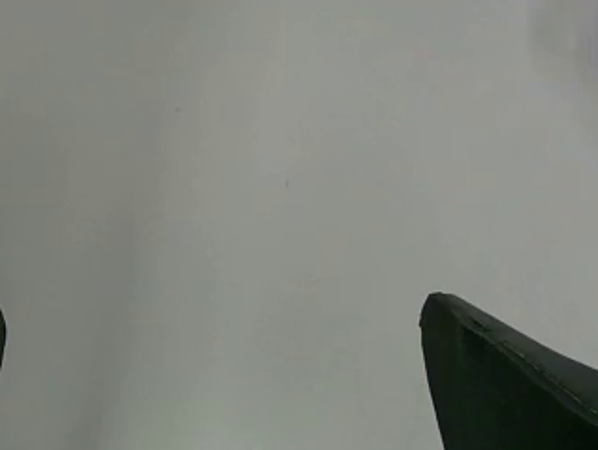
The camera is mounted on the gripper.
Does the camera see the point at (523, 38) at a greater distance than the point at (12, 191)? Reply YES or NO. YES
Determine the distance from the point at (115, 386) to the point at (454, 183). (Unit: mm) around 282 millimetres
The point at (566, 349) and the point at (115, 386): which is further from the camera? the point at (566, 349)
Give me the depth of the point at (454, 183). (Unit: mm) around 545 millimetres
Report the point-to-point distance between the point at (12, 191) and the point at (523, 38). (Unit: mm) around 423 millimetres
